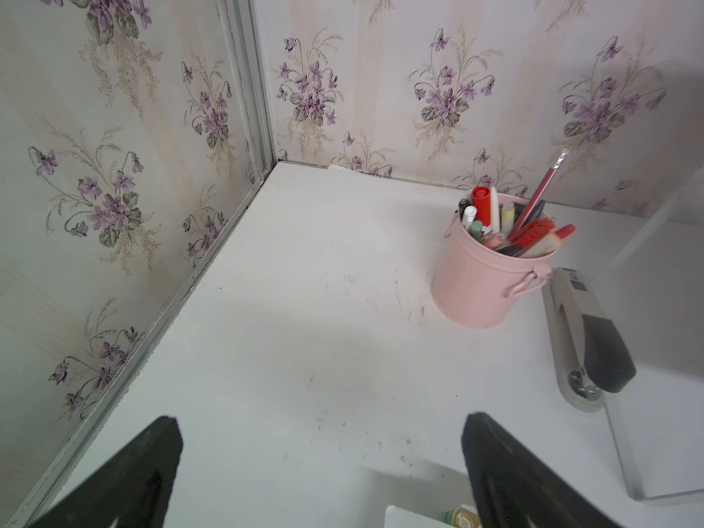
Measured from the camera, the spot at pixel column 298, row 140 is 56.3 centimetres away.
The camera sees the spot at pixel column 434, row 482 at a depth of 26.9 centimetres.
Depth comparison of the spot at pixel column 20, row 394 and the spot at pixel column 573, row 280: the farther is the spot at pixel column 573, row 280.
